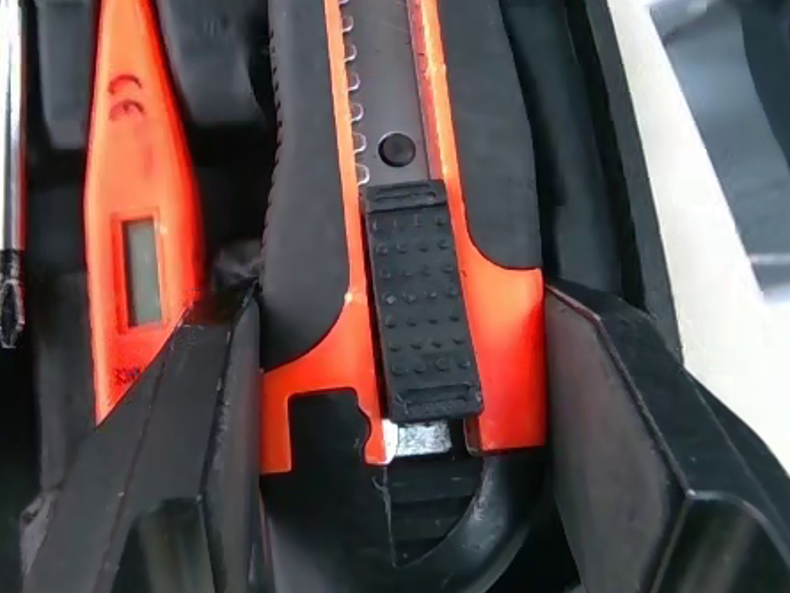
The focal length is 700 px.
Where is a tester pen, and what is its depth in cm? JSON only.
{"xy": [134, 226], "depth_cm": 10.3}
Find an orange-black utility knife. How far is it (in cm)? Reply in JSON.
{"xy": [373, 103], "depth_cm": 10.6}
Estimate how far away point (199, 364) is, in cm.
8.0
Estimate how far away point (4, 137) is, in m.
0.112
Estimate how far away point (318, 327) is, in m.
0.094
